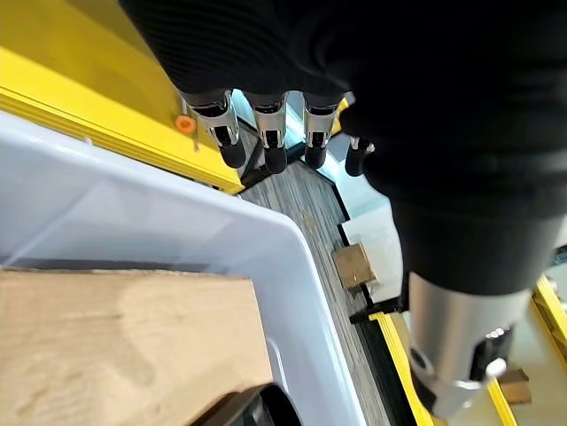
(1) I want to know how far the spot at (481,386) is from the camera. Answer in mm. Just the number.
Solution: 70
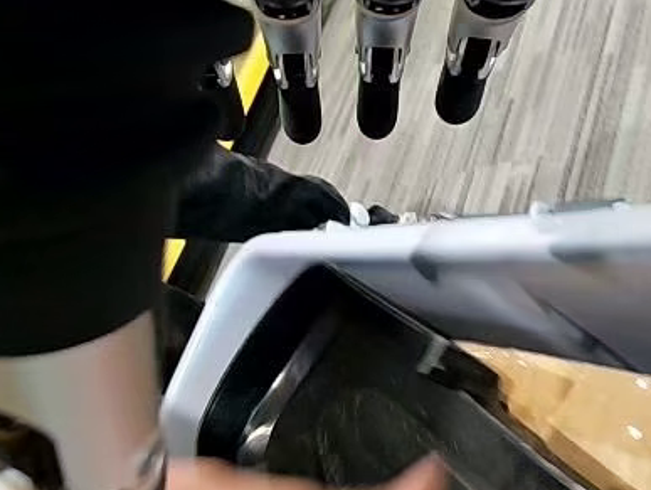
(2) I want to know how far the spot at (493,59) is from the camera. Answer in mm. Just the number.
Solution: 150
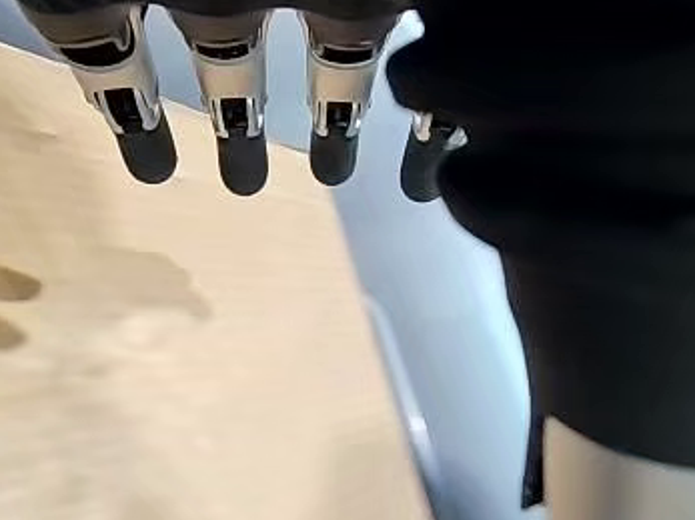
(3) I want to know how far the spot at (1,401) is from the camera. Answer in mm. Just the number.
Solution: 163
